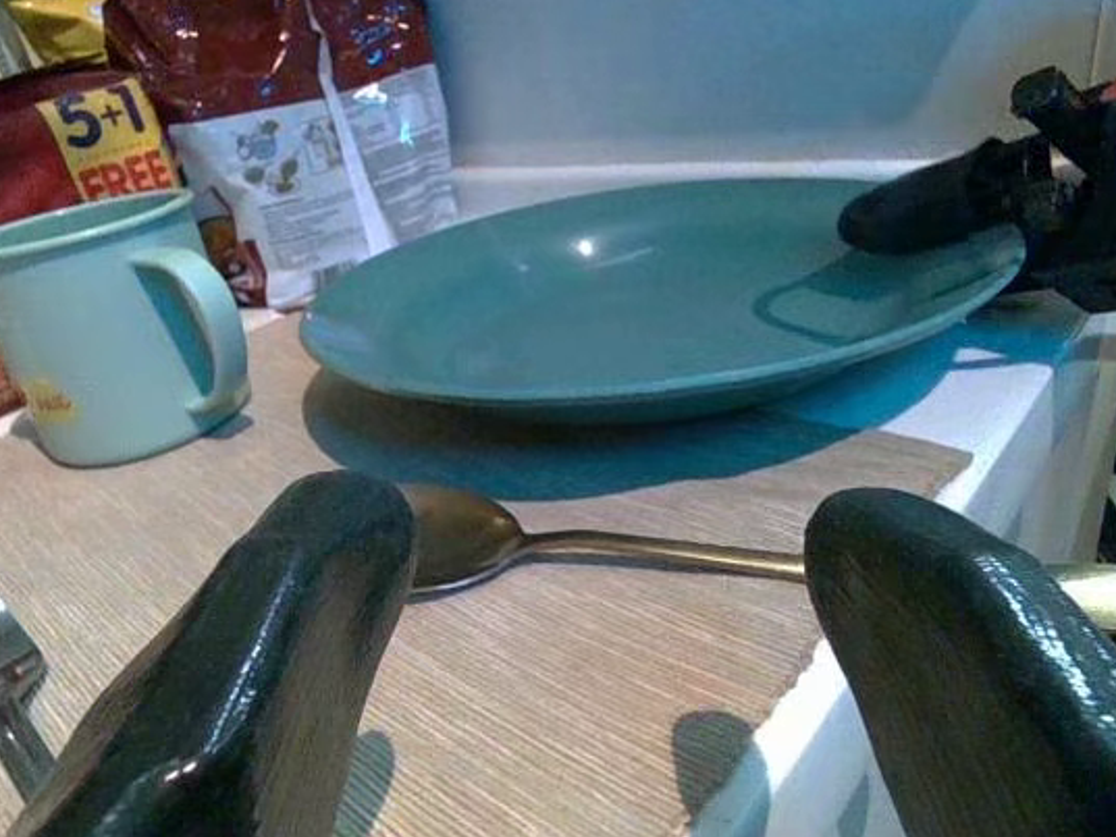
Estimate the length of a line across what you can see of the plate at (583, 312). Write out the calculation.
True span ≈ 20.0 cm
Edges: (310, 352), (1024, 250)
Apparent span = √((1024 − 310)² + (352 − 250)²) = 721 px
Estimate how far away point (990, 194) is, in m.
0.242
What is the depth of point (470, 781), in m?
0.143
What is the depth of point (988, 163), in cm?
24.2
